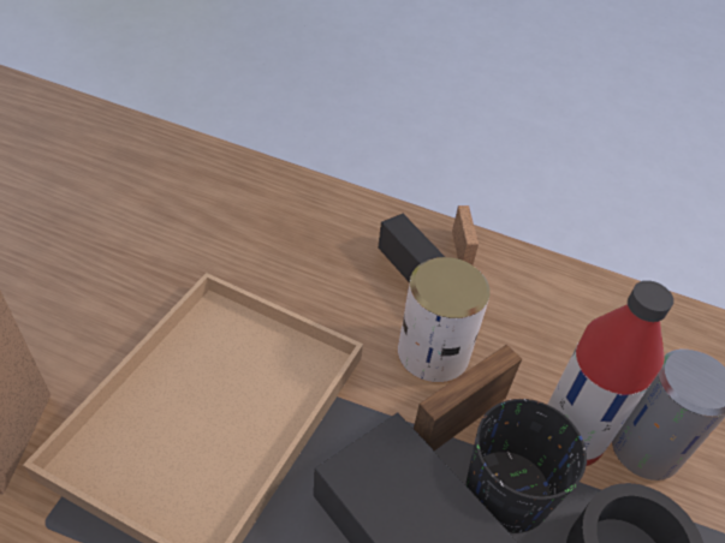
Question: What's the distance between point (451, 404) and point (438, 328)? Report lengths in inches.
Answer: 2.8

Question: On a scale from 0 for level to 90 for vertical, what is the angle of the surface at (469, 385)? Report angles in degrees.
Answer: 1

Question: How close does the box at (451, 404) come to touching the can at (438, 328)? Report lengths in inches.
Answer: 1.0

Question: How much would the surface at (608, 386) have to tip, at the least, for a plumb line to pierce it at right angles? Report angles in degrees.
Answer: 90

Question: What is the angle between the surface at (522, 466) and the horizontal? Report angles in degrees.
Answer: 0

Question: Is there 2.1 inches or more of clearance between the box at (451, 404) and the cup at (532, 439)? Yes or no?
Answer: no

